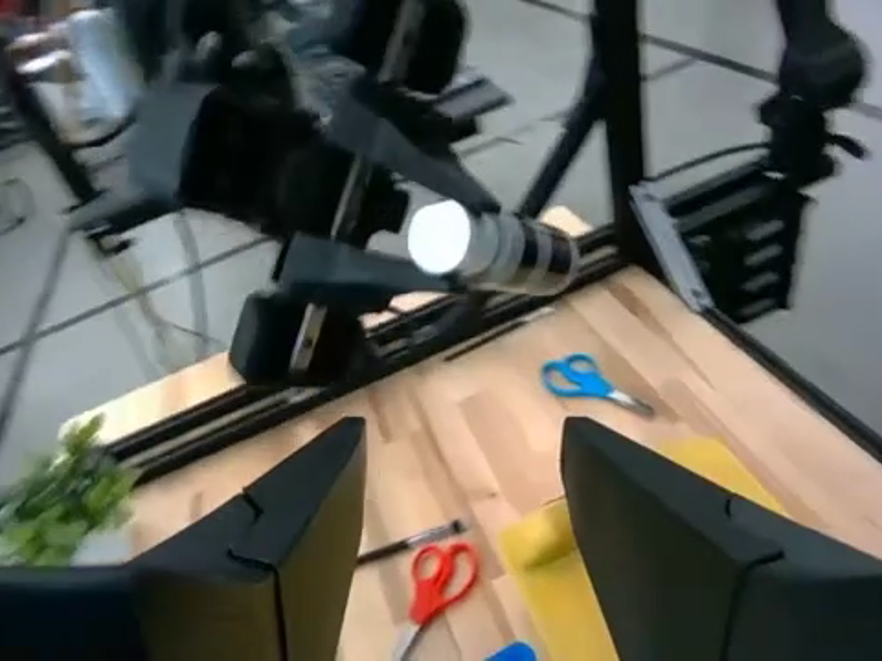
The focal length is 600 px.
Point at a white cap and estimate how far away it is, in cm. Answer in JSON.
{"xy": [441, 223], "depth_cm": 21.4}
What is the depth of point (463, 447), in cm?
60.0
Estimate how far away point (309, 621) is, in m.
0.07
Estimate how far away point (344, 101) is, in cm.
23.3
